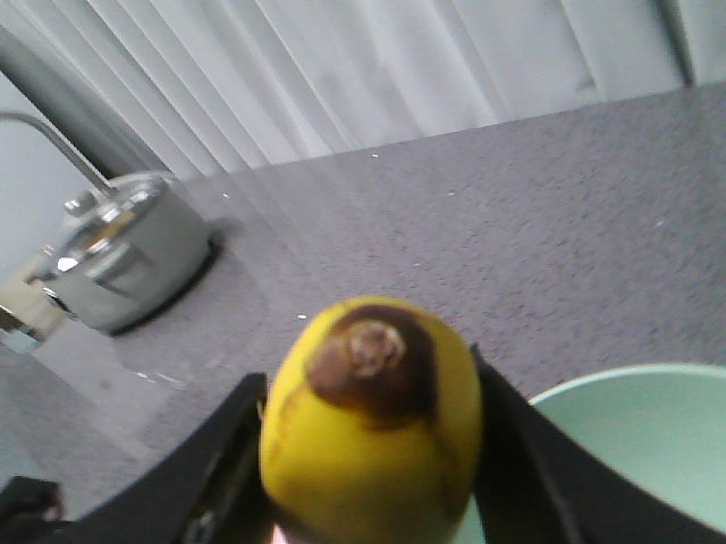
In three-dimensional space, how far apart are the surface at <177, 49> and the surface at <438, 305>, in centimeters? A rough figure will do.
Looks like 76 centimeters.
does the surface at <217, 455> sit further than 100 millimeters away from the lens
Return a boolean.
false
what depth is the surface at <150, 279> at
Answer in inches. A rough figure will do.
Close to 33 inches.
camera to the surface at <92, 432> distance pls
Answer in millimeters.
The surface at <92, 432> sits about 706 millimeters away.
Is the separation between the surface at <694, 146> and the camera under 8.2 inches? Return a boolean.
false
